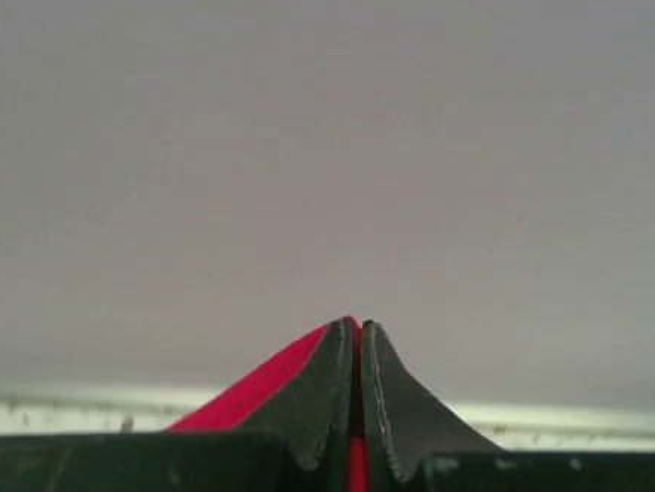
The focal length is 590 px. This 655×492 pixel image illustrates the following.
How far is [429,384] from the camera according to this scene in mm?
530

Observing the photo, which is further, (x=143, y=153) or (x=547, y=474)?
(x=143, y=153)

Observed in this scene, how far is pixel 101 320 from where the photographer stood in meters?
0.503

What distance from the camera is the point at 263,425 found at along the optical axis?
0.270 feet

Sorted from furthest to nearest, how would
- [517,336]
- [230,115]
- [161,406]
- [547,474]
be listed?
[161,406], [517,336], [230,115], [547,474]

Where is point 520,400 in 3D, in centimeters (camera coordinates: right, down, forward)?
(18.1, 14.5, 53.2)

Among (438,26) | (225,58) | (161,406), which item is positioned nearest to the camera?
(438,26)

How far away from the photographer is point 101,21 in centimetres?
29.0

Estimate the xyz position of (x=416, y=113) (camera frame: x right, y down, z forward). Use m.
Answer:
(0.047, -0.070, 0.309)

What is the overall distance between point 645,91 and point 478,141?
0.085m

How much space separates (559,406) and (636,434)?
71 mm

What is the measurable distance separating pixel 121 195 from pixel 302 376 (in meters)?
0.312

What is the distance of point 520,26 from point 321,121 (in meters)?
0.112

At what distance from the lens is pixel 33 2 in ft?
0.942

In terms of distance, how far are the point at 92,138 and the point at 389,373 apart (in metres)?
0.298

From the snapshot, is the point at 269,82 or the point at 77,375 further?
the point at 77,375

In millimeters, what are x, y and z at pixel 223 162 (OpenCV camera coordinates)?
(-61, -49, 352)

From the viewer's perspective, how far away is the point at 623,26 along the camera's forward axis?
259 mm

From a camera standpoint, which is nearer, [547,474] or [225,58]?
[547,474]

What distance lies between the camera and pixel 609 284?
0.397 meters

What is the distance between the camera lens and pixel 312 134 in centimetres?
32.8

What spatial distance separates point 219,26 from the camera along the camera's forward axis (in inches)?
11.20

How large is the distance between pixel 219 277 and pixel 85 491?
1.355 feet
